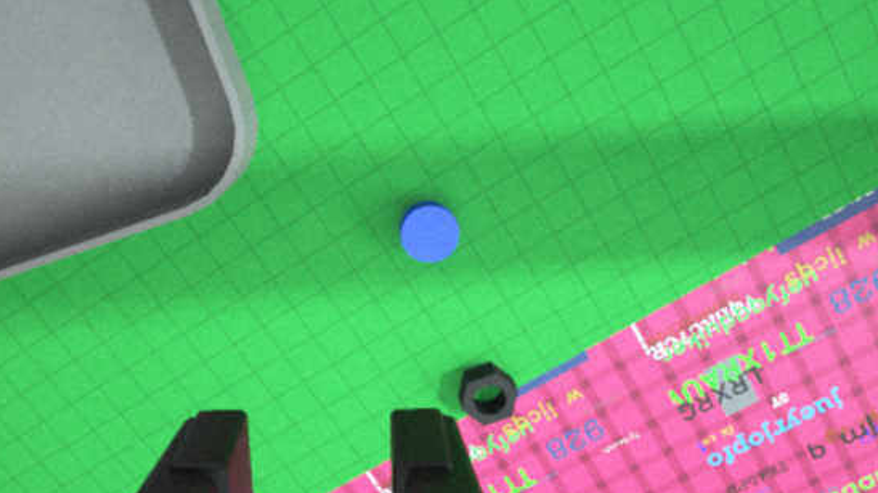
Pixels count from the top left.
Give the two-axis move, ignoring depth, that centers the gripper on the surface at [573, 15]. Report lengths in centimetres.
9.7 right, 8.8 up
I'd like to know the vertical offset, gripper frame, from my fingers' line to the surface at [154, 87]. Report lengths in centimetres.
5.7 up
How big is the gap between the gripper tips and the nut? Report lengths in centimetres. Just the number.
22.5
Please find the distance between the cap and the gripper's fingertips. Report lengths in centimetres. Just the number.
18.5
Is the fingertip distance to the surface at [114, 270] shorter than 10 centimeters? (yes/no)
no
